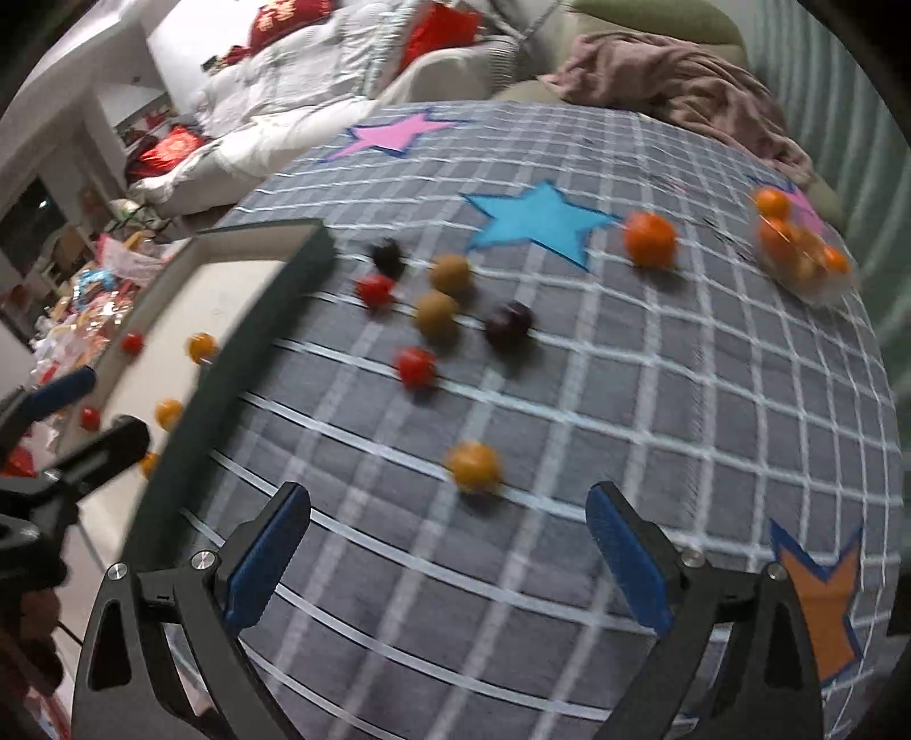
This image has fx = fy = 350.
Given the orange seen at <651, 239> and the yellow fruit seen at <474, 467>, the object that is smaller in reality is the yellow fruit.
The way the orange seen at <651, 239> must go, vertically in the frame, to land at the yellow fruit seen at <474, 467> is down.
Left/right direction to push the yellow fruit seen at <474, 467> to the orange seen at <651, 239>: right.
